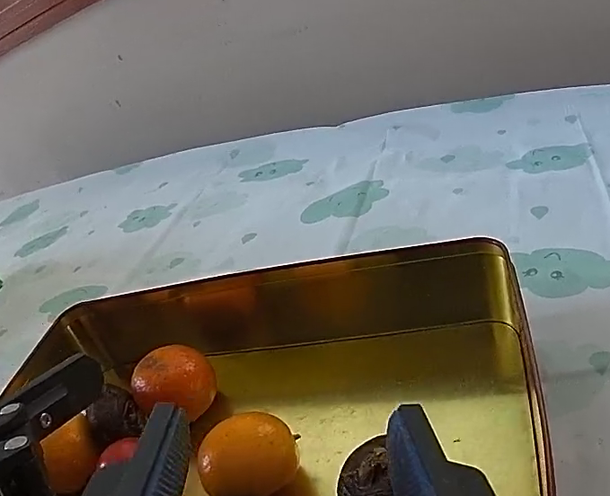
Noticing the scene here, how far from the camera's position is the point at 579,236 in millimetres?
286

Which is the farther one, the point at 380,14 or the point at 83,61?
the point at 83,61

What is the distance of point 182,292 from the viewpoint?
27.4 cm

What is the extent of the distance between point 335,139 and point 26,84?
60.2cm

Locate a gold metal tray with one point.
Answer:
(513, 296)

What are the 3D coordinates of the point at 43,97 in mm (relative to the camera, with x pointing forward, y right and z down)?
(817, -428, -254)

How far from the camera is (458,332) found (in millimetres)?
252

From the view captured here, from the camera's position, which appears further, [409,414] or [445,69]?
[445,69]

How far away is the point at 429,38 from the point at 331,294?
435 mm

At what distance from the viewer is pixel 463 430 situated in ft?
0.678

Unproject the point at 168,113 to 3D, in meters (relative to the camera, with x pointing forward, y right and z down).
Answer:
(0.760, -0.194, -0.194)

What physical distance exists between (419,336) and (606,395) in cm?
9.5

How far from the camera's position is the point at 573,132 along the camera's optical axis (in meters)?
0.391

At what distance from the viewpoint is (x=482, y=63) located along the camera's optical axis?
577mm

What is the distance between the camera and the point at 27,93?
0.825 meters

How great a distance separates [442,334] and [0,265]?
49.5 centimetres

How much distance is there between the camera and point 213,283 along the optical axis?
0.268 metres

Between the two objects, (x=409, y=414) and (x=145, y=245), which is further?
(x=145, y=245)
